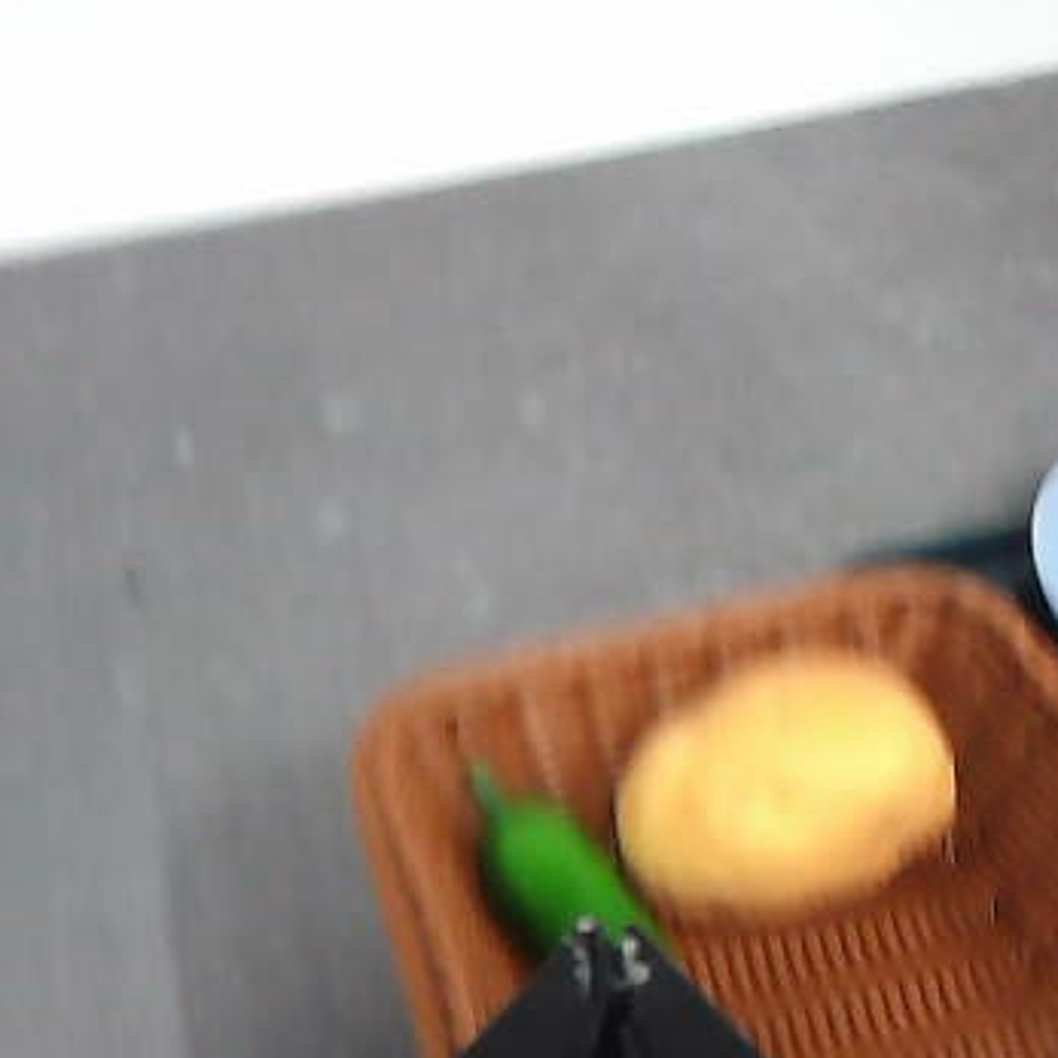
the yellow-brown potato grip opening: 8.9 cm
